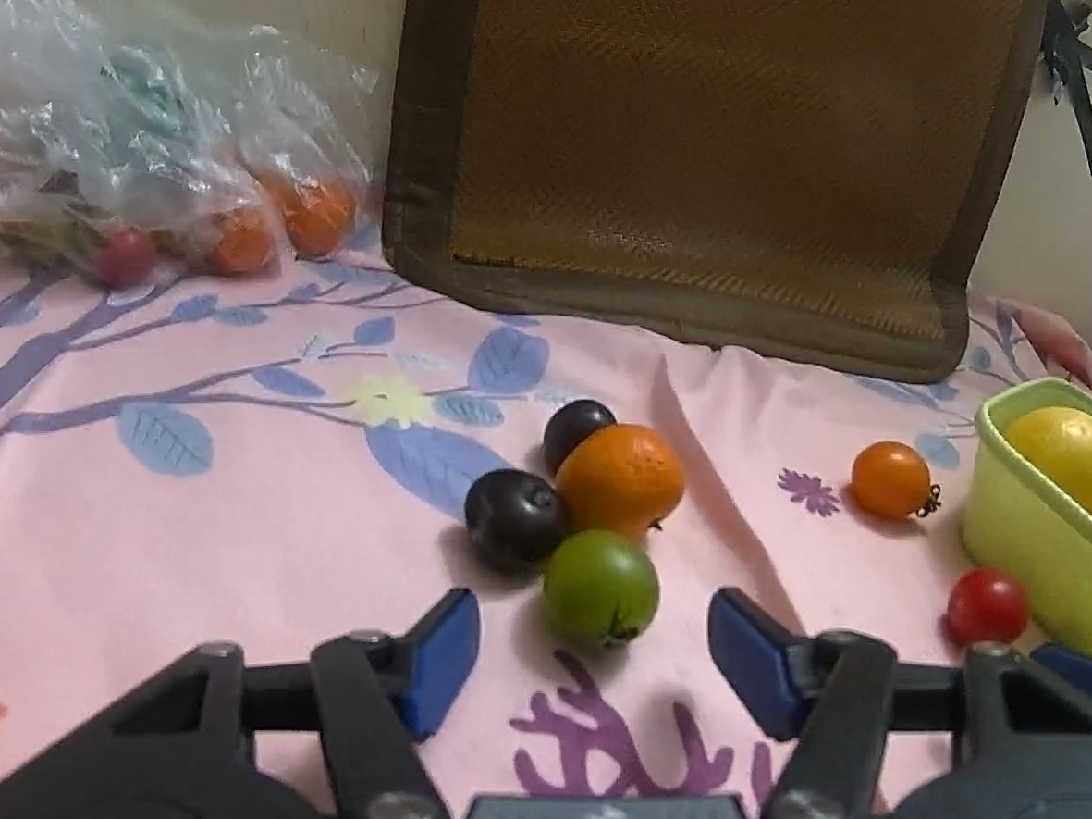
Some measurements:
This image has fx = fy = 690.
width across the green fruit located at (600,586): 3 centimetres
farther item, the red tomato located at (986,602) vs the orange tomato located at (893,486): The orange tomato
